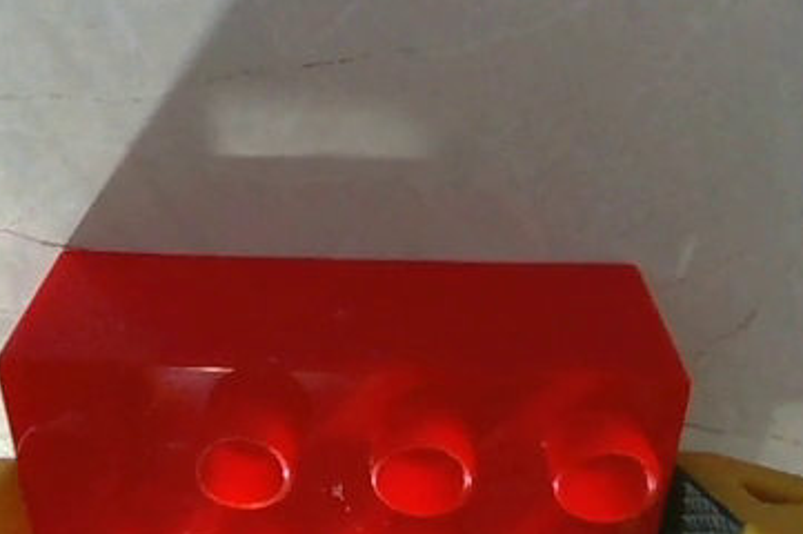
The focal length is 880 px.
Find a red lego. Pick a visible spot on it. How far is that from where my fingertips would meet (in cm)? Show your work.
Where the fingertips would meet: pixel (341, 503), depth: about 9.3 cm
Red lego: pixel (423, 439), depth: about 7.6 cm
Ahead = object depth - fingertip depth = 7.6 - 9.3 = -1.7 cm
Right of the fingertips: about 0.7 cm
Down from the fingertips: about -1.2 cm
Distance = sqrt(ahead^2 + right^2 + down^2) = sqrt((-1.7)^2 + 0.7^2 + (-1.2)^2) = 2.2 cm
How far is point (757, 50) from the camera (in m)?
0.082
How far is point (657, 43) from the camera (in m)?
0.082
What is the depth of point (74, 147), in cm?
9.1
